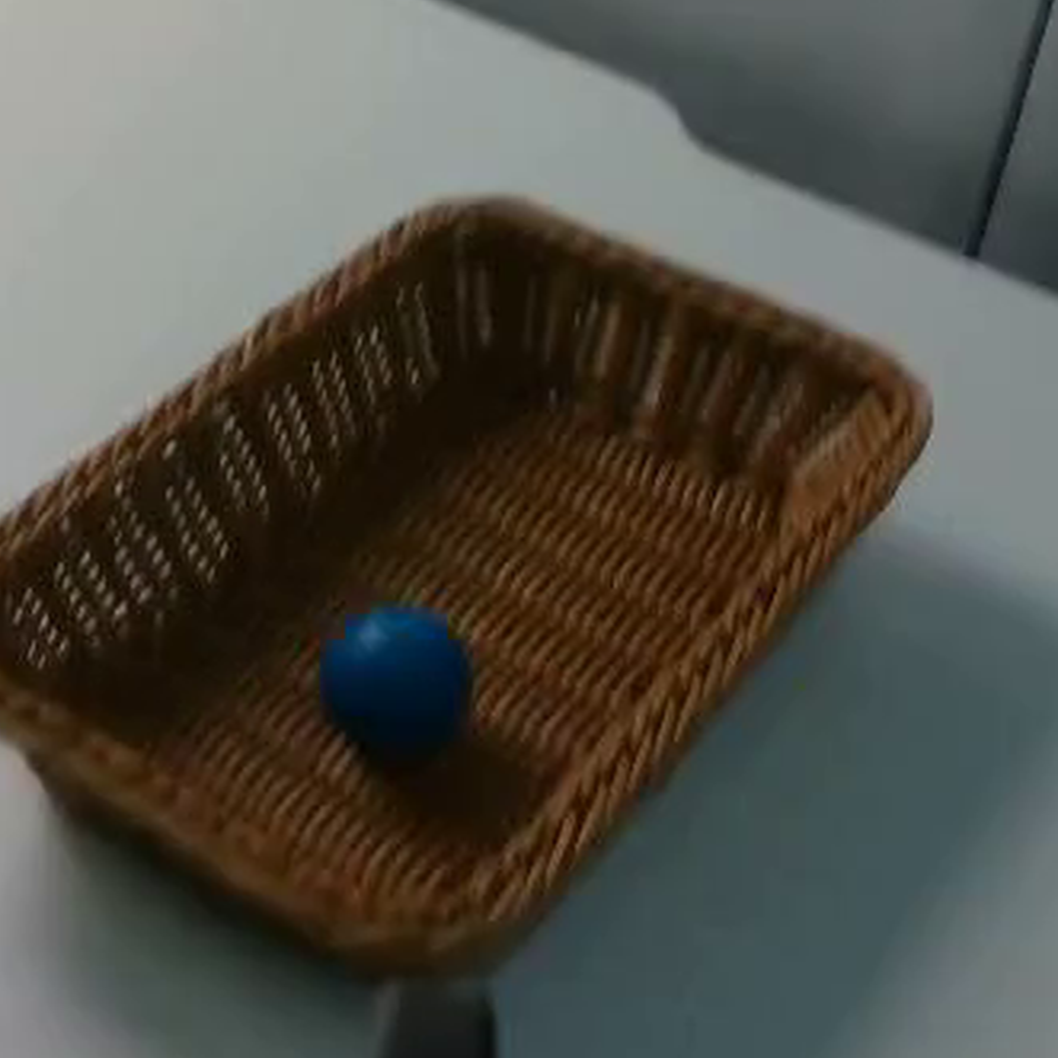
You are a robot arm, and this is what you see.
Does the ball seen at (394, 672) have a width larger than 70 millimetres? (Y/N)

N.

Camera-to-basket seen at (174, 407) range? Reply in plain English.

Estimated at 589 millimetres.

